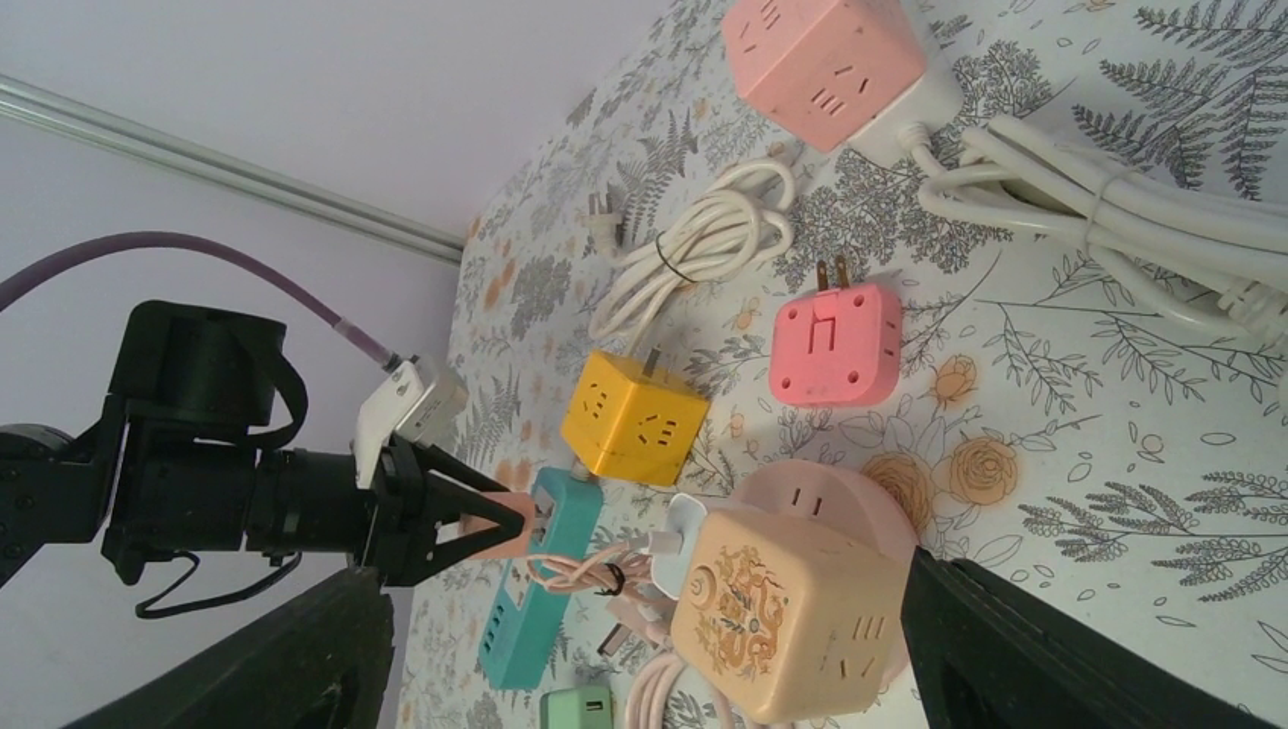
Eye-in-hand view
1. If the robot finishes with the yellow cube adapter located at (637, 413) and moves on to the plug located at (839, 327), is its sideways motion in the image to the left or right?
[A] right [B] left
A
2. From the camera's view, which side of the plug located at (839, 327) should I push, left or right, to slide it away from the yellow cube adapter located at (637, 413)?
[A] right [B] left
B
